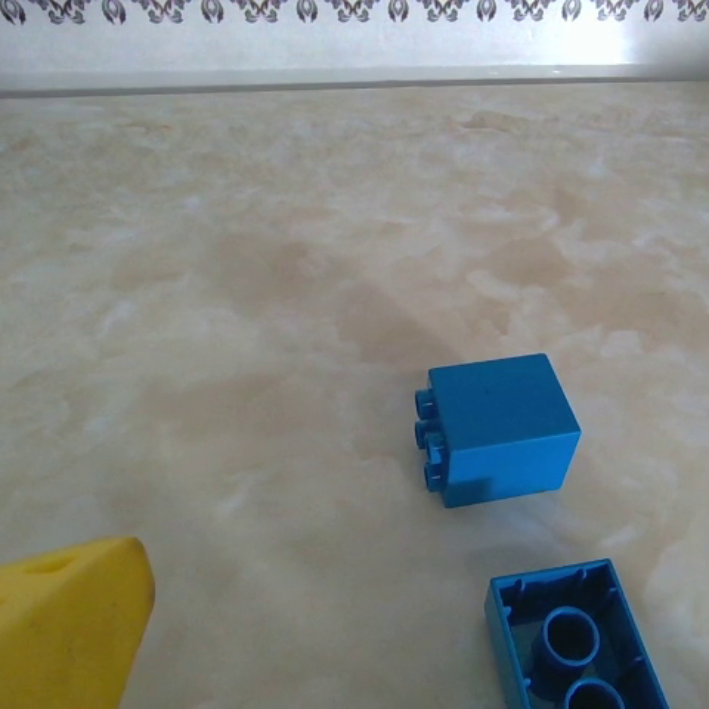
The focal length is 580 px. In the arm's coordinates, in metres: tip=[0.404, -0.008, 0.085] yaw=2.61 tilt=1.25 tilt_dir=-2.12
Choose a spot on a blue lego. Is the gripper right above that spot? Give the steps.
Blue lego: at (498, 432)
Where the gripper would land: (421, 702)
Offset right in the image ~ 0.019 m
Offset up in the image ~ 0.060 m
Image right, in the arm's axes = (cos(yaw), sin(yaw)) = (cos(2.61), sin(2.61)) = (-0.862, 0.507)
Image up, in the arm's axes = (-sin(yaw), cos(yaw)) = (-0.507, -0.862)
Move = offset right * image right + offset up * image up = 0.019 * (-0.862, 0.507) + 0.060 * (-0.507, -0.862) = (-0.047, -0.042) m
Goal = tip + move = (0.404, -0.008) + (-0.047, -0.042) = (0.357, -0.050) m
Distance to move = sqrt((-0.047)**2 + (-0.042)**2) = 0.063 m
Lined up (within 0.02 m)? 0.063 >= 0.02, so no
